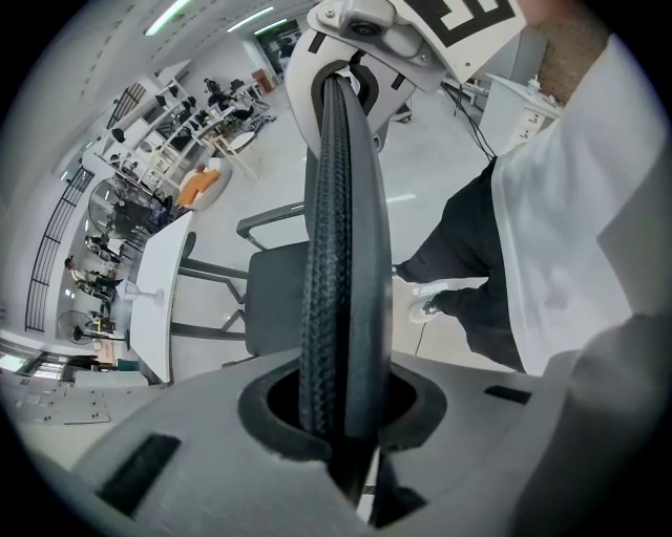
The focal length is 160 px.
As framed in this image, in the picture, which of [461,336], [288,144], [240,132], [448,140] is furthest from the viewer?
[240,132]

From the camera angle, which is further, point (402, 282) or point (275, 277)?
point (402, 282)

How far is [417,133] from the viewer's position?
1.286 metres

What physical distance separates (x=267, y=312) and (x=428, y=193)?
4.478 feet

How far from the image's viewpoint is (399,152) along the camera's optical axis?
126.3 cm

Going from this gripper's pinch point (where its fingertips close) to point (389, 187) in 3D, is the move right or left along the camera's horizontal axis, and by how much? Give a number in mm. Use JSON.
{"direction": "right", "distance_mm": 435}

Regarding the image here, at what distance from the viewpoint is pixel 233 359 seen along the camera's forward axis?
1094 mm

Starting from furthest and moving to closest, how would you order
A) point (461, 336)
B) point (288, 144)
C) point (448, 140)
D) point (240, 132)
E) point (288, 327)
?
point (240, 132) → point (288, 144) → point (448, 140) → point (461, 336) → point (288, 327)

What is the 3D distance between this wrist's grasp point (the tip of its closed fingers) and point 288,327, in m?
0.548

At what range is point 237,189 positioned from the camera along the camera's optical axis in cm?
175.0

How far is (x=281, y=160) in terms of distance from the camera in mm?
1680

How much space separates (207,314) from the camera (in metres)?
1.276

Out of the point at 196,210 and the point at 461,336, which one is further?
the point at 196,210

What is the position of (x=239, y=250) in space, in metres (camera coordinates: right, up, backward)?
(-0.928, 0.181, -1.411)

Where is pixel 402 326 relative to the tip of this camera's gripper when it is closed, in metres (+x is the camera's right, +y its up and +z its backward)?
(0.401, -0.300, -0.780)

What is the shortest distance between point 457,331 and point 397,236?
2.421 feet

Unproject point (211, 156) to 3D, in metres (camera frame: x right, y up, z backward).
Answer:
(-2.537, 2.307, -2.360)

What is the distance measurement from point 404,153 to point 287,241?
1.376 metres

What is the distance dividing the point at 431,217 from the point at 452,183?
433 mm

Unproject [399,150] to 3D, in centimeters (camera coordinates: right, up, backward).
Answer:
(62.4, 115.0, -127.0)

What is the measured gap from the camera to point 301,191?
4.680ft

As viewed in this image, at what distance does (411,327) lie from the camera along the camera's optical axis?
0.875 meters

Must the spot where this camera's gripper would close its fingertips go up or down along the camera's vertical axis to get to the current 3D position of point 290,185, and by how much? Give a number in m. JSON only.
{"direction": "up", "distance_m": 0.917}

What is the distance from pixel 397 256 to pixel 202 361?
2.004 m

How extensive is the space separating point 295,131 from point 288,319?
257.3 centimetres

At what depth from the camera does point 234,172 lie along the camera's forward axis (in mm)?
1925

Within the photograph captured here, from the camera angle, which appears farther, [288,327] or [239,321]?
[239,321]
